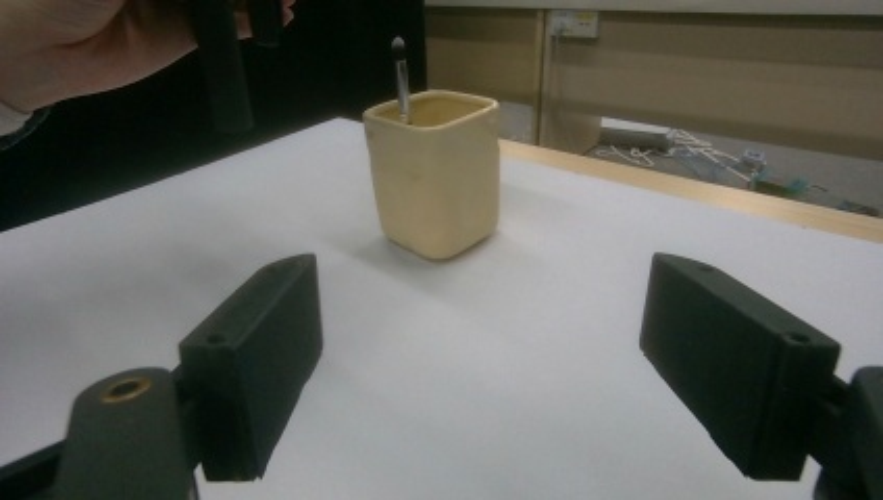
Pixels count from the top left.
How broad is the cream square cup?
A. 34.4cm B. 18.1cm C. 9.5cm
C
How far back from the lens is the cream square cup?
A. 6.4cm B. 13.9cm C. 30.2cm
C
Can you estimate how long the cream square cup is?
A. 22.0cm B. 13.7cm
B
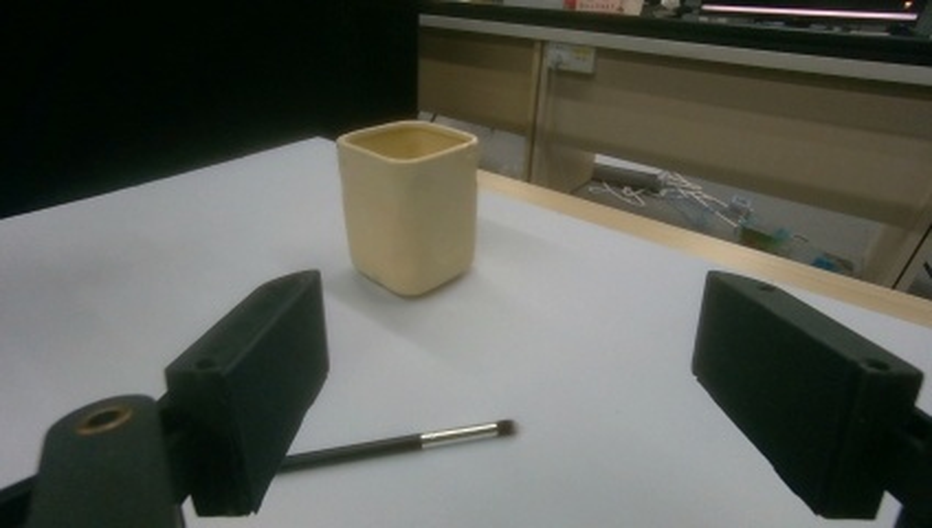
How far back from the lens is the silver ferrule?
A. 14.7cm B. 25.3cm
B
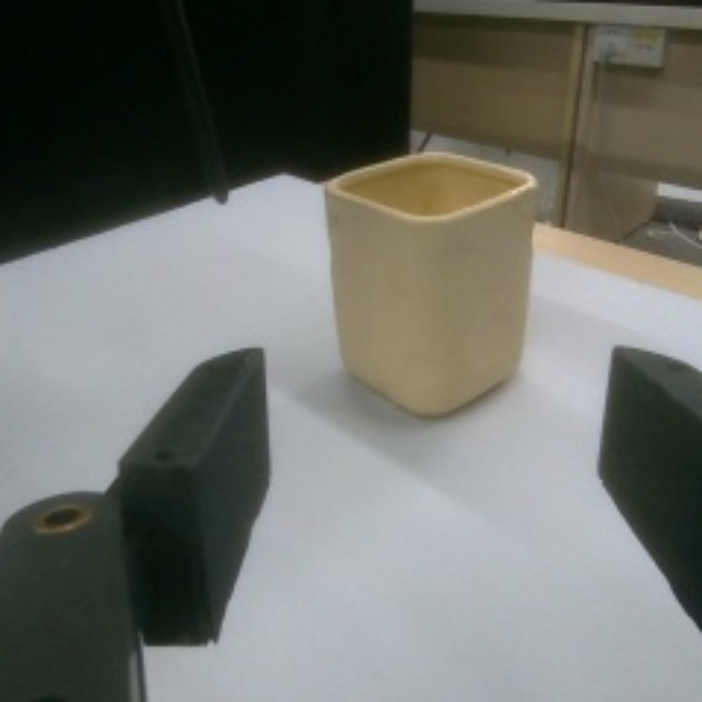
How far back from the lens is the cream square cup?
A. 40.9cm B. 59.0cm C. 28.3cm D. 19.6cm
C
